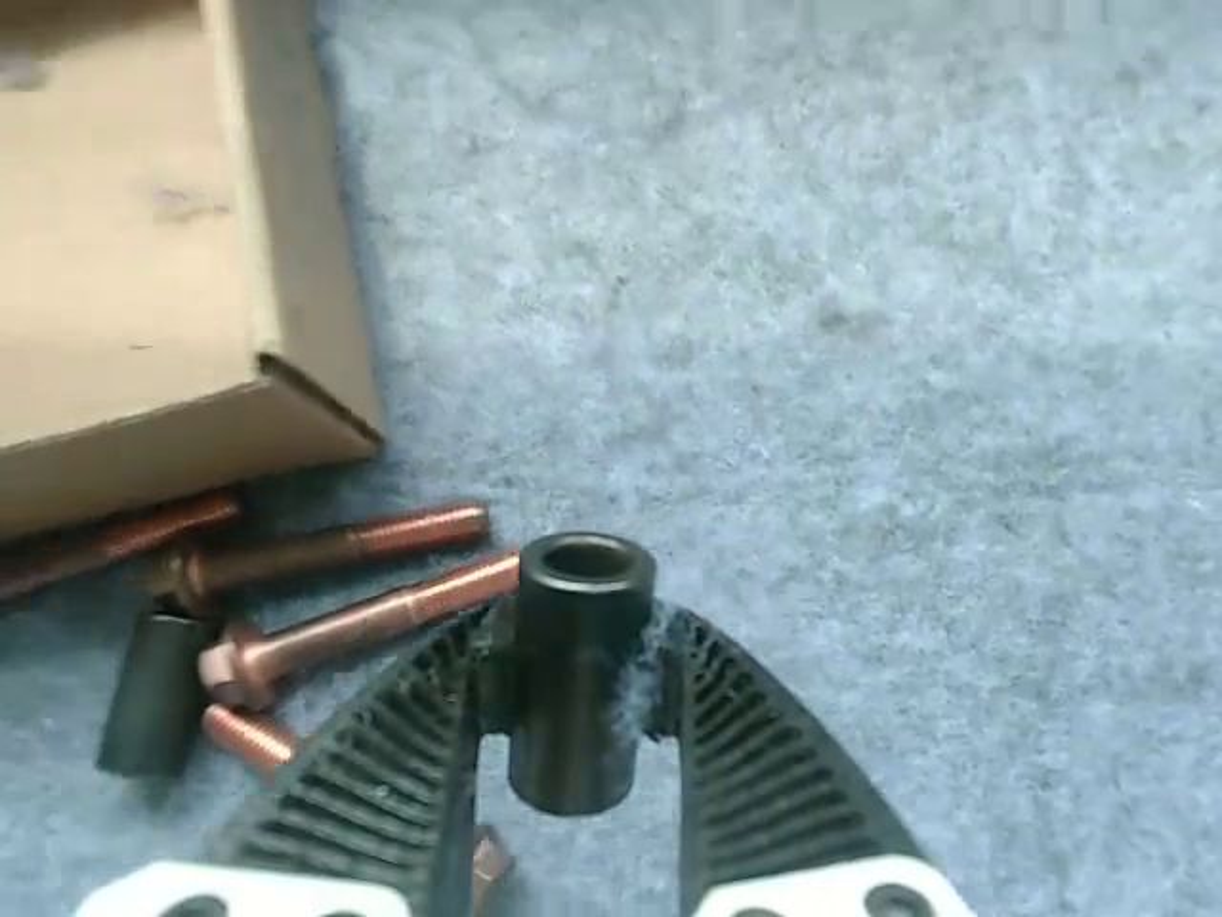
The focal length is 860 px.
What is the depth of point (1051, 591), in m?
0.183
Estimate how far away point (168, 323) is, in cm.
21.5
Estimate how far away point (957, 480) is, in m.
0.190
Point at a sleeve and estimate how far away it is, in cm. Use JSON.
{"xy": [571, 738], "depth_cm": 11.3}
